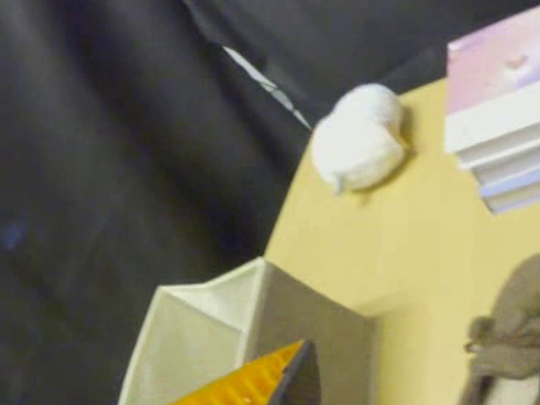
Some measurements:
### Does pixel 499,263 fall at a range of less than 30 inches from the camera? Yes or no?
Yes.

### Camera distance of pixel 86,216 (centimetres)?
69.3 centimetres or so.

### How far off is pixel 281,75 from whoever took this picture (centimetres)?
Looks like 94.7 centimetres.

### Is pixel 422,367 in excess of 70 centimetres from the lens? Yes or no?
No.

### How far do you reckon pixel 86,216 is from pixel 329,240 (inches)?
Looks like 15.4 inches.

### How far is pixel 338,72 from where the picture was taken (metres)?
About 0.891 metres.

